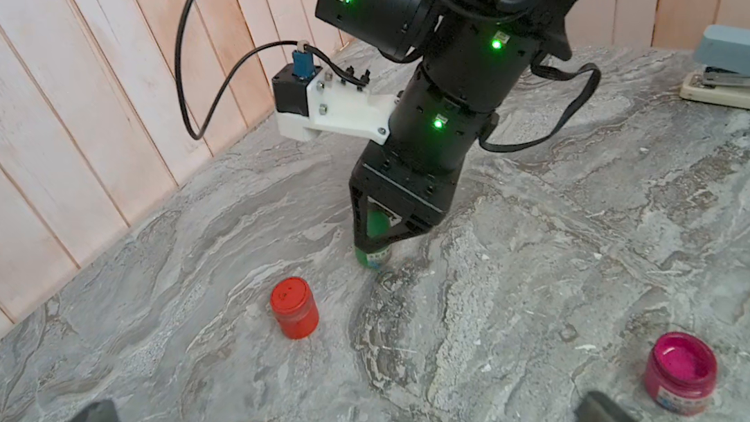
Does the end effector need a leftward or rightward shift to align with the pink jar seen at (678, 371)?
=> Right.
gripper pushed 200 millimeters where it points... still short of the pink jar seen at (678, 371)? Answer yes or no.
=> No.
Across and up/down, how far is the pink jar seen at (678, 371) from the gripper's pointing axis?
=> 196 millimeters to the right / 144 millimeters down.
